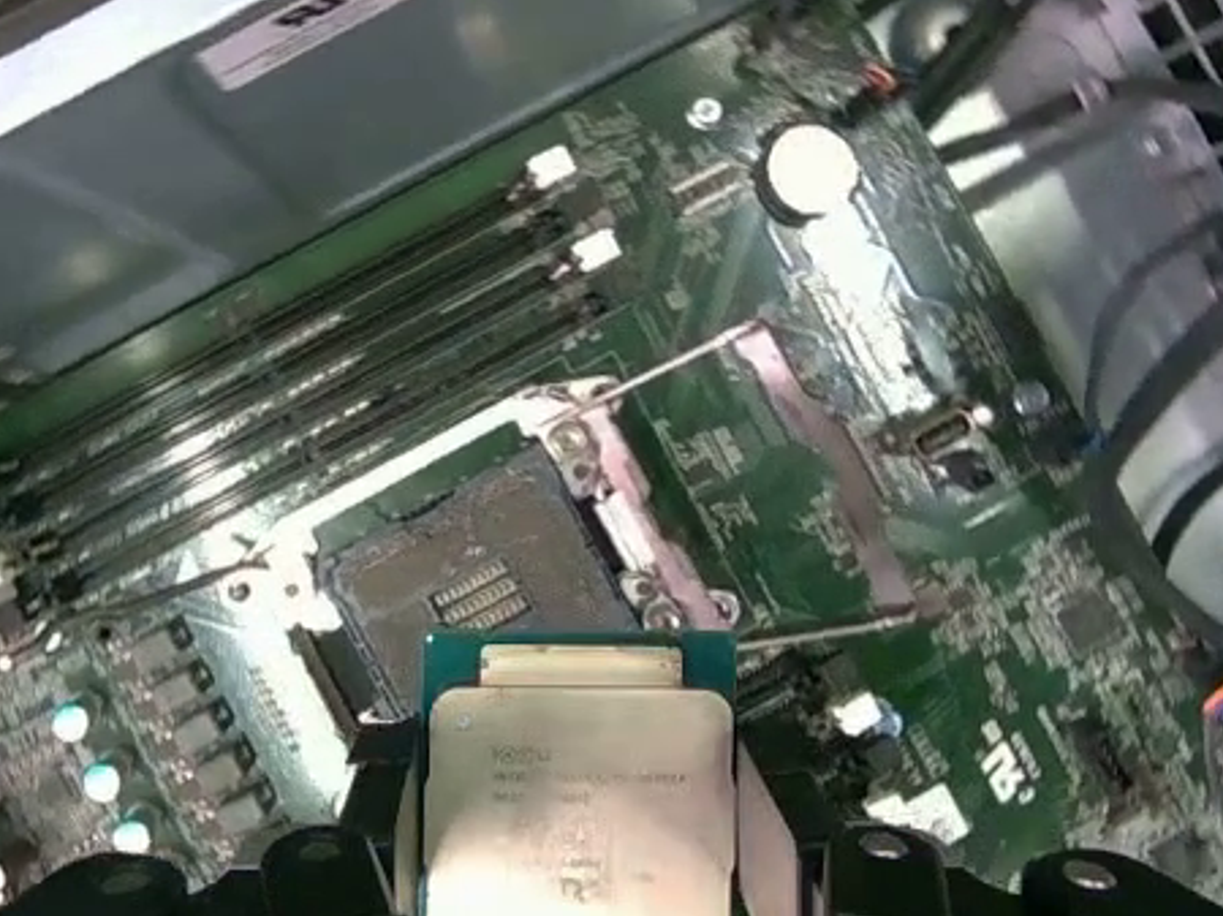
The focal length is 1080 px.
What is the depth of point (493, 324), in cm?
24.7
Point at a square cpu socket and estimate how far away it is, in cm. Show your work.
Location: (498, 558)
Endpoints: (362, 651), (586, 534)
Span in pixels = √((586 - 362)² + (651 - 534)²) = 253 px
True span ≈ 5.7 cm
Depth = focal length × true span / span in pixels = 1080 × 5.7 / 253 = 24.3 cm
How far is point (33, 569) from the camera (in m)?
0.237
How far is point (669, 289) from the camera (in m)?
0.251
